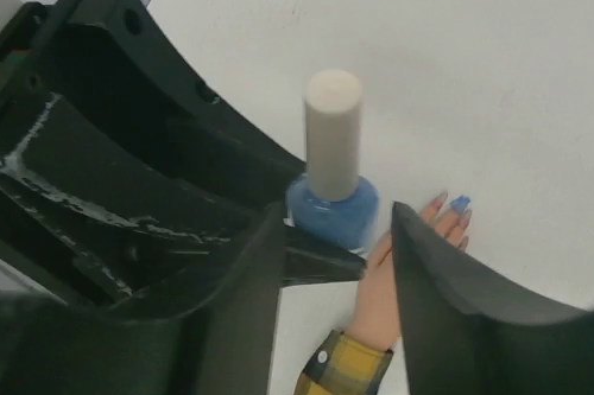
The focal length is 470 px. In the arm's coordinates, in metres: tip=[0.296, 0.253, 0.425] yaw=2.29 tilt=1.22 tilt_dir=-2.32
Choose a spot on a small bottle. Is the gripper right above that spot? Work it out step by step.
Small bottle: pixel (333, 204)
Spot straight below the gripper: (337, 212)
Offset right in the image ≈ -0.002 m
Offset up in the image ≈ 0.003 m
Image right, in the arm's axes = (cos(yaw), sin(yaw)) = (cos(2.29), sin(2.29)) = (-0.659, 0.752)
Image up, in the arm's axes = (-sin(yaw), cos(yaw)) = (-0.752, -0.659)
Move = offset right × image right + offset up × image up = -0.002 × (-0.659, 0.752) + 0.003 × (-0.752, -0.659) = (-0.001, -0.003) m
Goal = tip + move = (0.296, 0.253) + (-0.001, -0.003) = (0.295, 0.250) m
Length of the move = √((-0.001)² + (-0.003)²) = 0.003 m
Lined up (within 0.02 m)? 0.003 < 0.02, so yes
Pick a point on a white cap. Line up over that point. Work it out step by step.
White cap: pixel (333, 95)
Spot straight below the gripper: (337, 212)
Offset right in the image ≈ 0.010 m
Offset up in the image ≈ 0.021 m
Image right, in the arm's axes = (cos(yaw), sin(yaw)) = (cos(2.29), sin(2.29)) = (-0.659, 0.752)
Image up, in the arm's axes = (-sin(yaw), cos(yaw)) = (-0.752, -0.659)
Move = offset right × image right + offset up × image up = 0.010 × (-0.659, 0.752) + 0.021 × (-0.752, -0.659) = (-0.022, -0.006) m
Goal = tip + move = (0.296, 0.253) + (-0.022, -0.006) = (0.274, 0.247) m
Length of the move = √((-0.022)² + (-0.006)²) = 0.023 m
Lined up already (within 0.02 m)? 0.023 ≥ 0.02, so no
